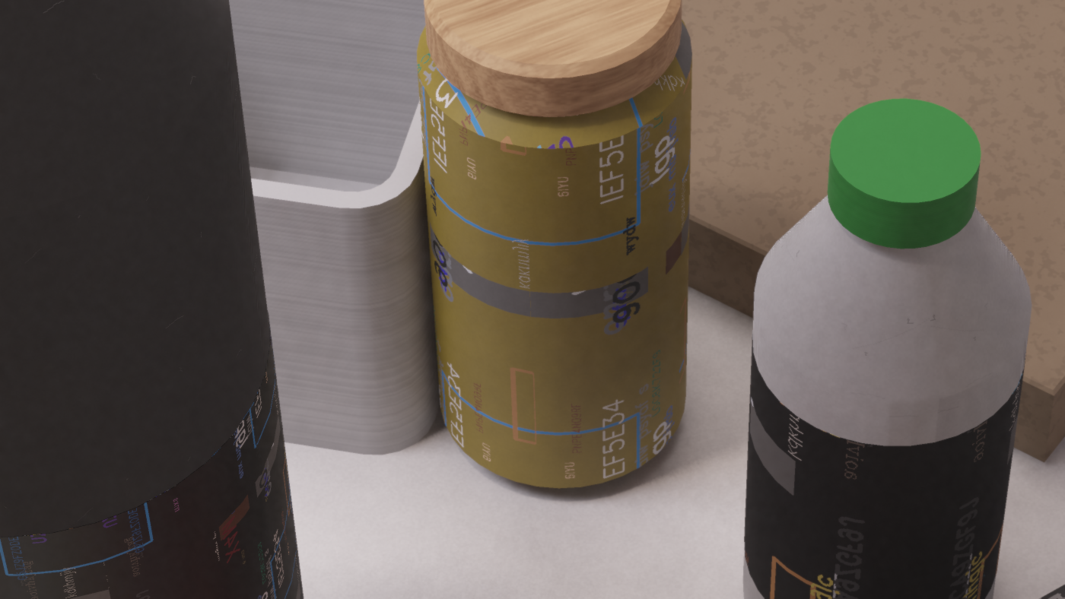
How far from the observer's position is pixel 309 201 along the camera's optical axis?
0.704 metres

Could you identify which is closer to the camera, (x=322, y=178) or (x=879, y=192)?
(x=879, y=192)

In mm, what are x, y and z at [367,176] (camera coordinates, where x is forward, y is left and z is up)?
(822, 43, 32)

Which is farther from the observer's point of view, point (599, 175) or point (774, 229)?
point (774, 229)

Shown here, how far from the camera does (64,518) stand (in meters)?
0.548

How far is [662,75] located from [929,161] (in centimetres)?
7.3

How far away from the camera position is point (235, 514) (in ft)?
1.894

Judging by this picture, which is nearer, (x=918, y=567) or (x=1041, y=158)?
(x=918, y=567)

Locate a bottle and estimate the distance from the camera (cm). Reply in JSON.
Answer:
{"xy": [885, 374], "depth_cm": 64.0}

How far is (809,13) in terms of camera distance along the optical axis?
2.727 ft

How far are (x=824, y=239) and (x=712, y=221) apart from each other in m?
0.139

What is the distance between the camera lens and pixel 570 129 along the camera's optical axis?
0.666m

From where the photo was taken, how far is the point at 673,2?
66.8cm

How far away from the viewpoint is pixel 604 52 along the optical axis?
0.657 m

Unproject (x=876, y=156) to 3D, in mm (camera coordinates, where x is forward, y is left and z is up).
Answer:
(628, -69, 29)

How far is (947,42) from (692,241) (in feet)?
0.306

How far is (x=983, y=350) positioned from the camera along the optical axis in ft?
2.110

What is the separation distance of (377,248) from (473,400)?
0.158 feet
